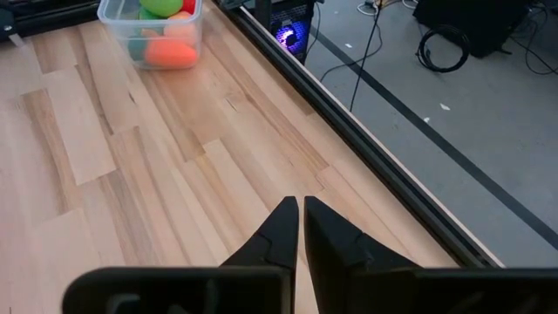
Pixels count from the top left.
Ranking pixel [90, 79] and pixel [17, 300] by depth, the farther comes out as pixel [90, 79].
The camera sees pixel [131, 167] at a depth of 0.321 m.
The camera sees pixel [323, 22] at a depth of 2.005 m.
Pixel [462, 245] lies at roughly 0.281 m from the camera.
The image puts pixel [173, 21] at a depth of 0.342 m.
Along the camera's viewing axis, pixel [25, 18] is 0.429 m out.
